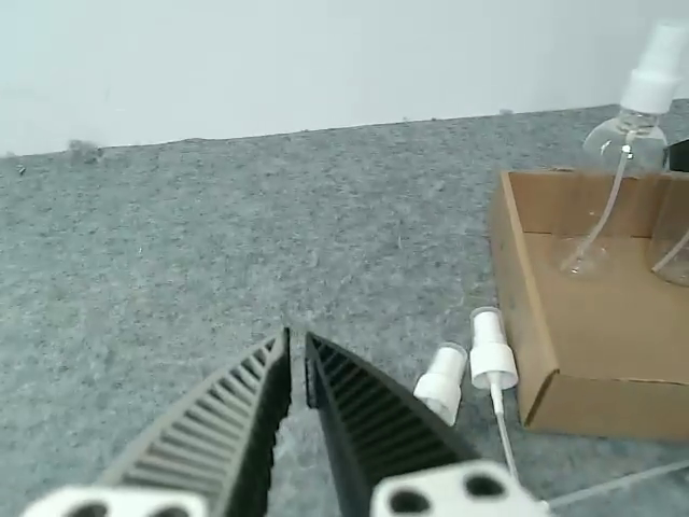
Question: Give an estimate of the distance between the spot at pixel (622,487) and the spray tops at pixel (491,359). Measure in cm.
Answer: 7.9 centimetres

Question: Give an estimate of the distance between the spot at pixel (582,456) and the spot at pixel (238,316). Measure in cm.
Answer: 20.4 centimetres

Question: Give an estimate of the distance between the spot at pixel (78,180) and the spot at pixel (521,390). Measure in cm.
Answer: 39.8 centimetres

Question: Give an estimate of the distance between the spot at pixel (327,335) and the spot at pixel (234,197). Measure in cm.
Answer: 16.9 centimetres

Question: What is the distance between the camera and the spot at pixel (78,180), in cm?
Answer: 43.1 centimetres

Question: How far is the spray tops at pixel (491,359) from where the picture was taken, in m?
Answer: 0.250 metres

